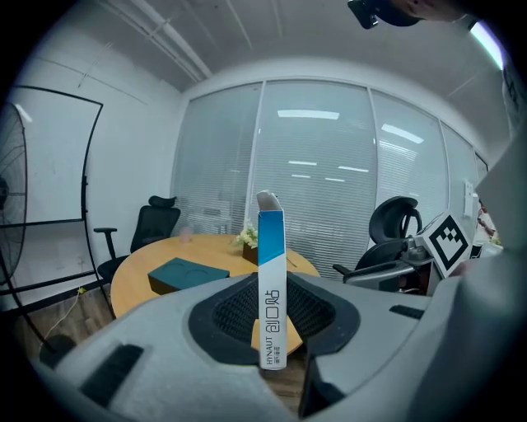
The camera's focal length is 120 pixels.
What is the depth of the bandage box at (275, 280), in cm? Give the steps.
Real size ≈ 2.2 cm
Opposite edges: (258, 280), (286, 280)
Size in pixels = 286 - 258 = 28 px
Depth = focal length * real size / size in pixels = 120 * 2.2 / 28 = 9.4 cm
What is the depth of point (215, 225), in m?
1.193
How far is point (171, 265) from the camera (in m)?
0.363
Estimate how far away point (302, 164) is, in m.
0.960
